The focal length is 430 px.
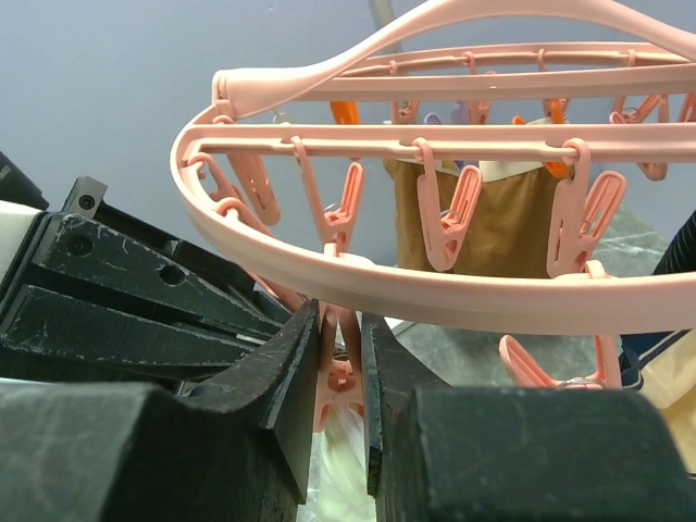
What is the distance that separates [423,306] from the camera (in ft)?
0.354

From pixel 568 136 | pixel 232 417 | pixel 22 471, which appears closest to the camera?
pixel 22 471

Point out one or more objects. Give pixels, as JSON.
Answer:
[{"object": "brown garment", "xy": [495, 218]}, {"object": "salmon-pink round hanger", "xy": [457, 299]}]

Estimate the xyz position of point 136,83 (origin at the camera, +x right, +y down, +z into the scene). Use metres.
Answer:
(-0.281, -0.224, 0.539)

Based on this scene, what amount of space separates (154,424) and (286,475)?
5.6 cm

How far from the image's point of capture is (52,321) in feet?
0.480

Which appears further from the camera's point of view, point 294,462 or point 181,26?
point 181,26

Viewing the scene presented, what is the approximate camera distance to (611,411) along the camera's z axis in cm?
3.3

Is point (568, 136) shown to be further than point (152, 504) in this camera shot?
Yes

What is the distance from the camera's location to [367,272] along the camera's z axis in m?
0.108

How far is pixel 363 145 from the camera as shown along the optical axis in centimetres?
13.4

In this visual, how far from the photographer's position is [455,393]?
34 millimetres

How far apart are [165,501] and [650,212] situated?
0.750 metres

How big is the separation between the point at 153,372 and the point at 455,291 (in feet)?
0.386

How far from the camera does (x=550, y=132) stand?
0.403ft

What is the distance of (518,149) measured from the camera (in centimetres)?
12.4

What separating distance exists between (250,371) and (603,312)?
81 millimetres

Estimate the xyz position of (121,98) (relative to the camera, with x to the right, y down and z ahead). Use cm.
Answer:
(-30.4, -20.8, 54.7)
